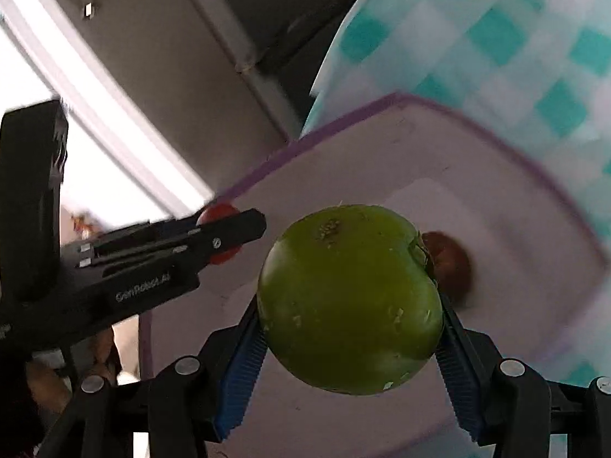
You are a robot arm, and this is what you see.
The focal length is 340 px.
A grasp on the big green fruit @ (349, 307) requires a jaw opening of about 0.050m.
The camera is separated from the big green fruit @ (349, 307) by 0.083m.
